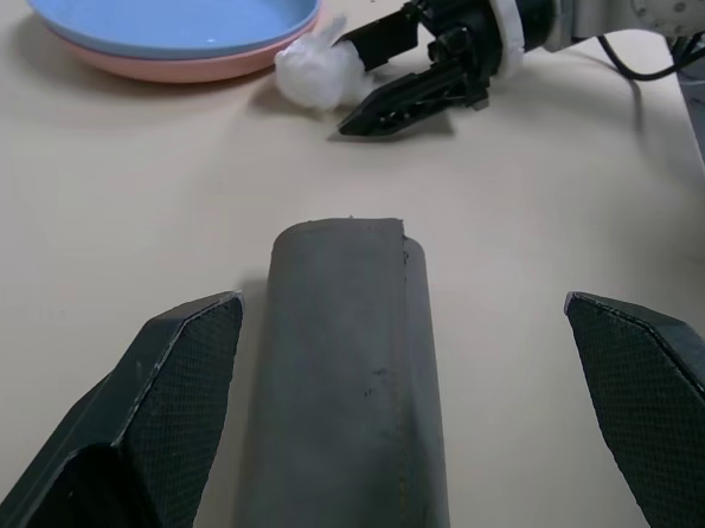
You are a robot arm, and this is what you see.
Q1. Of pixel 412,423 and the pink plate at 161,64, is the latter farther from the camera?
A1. yes

